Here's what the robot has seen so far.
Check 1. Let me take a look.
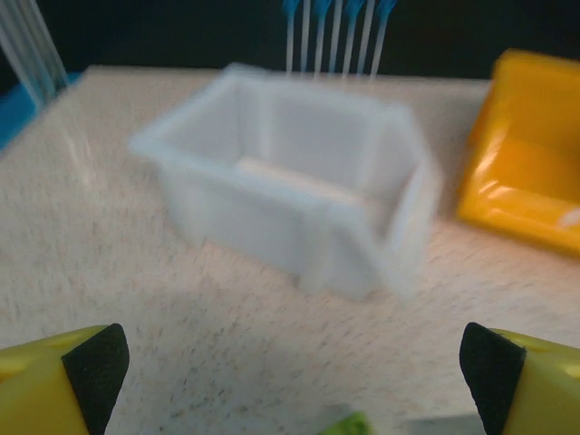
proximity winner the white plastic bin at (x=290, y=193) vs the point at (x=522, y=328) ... the white plastic bin at (x=290, y=193)
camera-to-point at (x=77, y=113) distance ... 0.379 m
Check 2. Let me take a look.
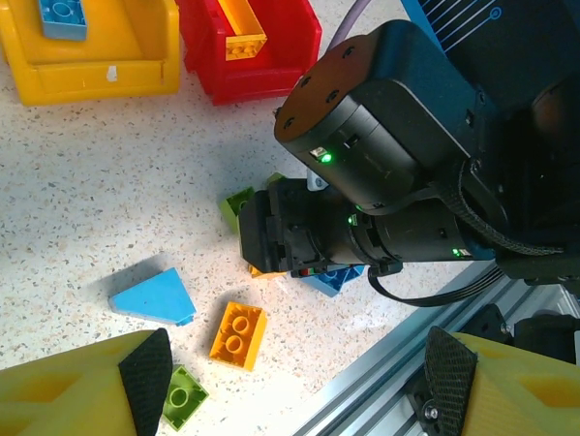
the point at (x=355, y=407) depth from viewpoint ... 0.366 m
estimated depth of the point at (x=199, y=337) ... 0.312 m
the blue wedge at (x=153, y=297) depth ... 0.274 m
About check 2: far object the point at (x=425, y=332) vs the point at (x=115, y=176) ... the point at (x=425, y=332)
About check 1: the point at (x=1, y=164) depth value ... 0.313 m
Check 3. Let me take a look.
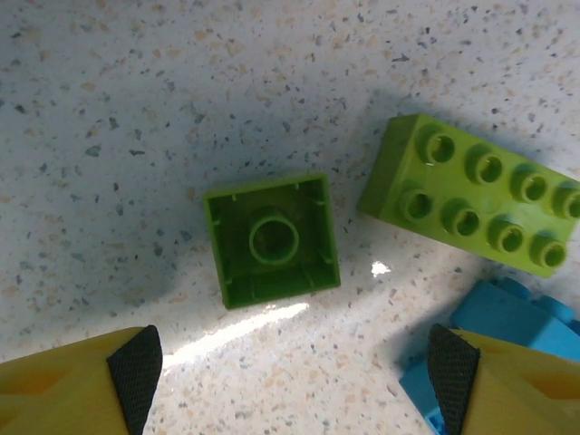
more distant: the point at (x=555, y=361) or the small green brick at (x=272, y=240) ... the small green brick at (x=272, y=240)
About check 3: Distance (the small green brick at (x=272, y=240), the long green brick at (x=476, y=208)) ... 0.059 m
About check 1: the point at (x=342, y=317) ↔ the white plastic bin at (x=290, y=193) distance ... 0.087 m
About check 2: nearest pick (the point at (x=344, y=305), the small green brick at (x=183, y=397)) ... the small green brick at (x=183, y=397)
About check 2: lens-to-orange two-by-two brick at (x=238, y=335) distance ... 0.310 m
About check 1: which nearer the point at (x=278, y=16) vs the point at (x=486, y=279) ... the point at (x=486, y=279)
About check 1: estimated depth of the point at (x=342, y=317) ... 0.215 m
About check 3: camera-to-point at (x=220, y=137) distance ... 0.106 m
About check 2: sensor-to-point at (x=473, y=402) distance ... 0.071 m
